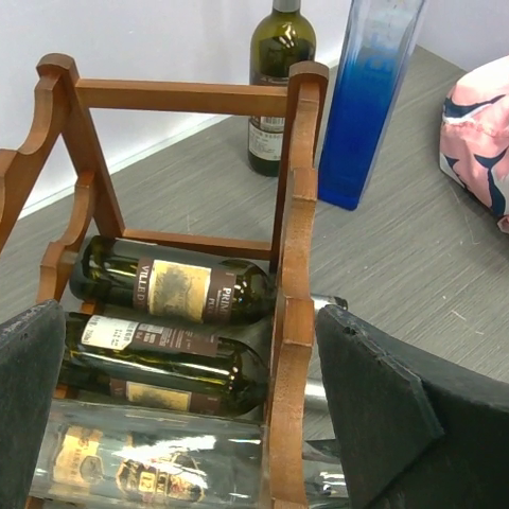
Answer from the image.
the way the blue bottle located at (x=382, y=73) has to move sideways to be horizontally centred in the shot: left.
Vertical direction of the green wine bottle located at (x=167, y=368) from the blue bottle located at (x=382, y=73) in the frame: down
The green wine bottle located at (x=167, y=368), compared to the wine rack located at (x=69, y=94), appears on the right side in the image.
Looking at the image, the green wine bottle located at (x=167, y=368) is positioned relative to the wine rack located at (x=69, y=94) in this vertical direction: down.
